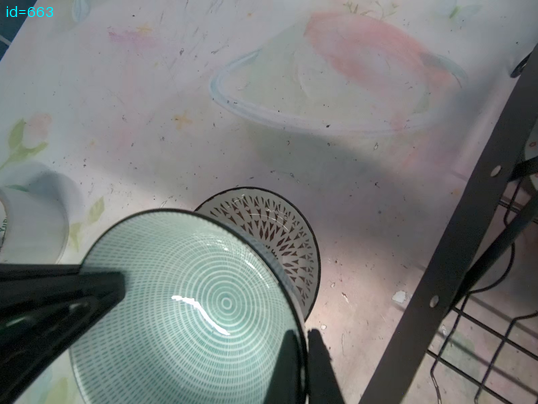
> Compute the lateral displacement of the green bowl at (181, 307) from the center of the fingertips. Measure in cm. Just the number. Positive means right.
-6.9
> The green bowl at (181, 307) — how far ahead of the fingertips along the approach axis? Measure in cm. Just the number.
3.6
